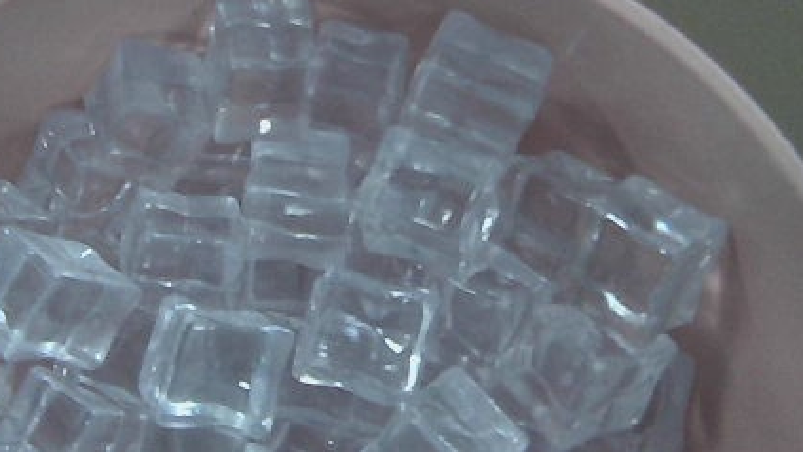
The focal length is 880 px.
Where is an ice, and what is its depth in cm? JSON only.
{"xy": [44, 299], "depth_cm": 17.9}
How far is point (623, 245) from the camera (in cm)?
17.1
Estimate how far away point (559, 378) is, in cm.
17.6
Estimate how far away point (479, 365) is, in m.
0.18
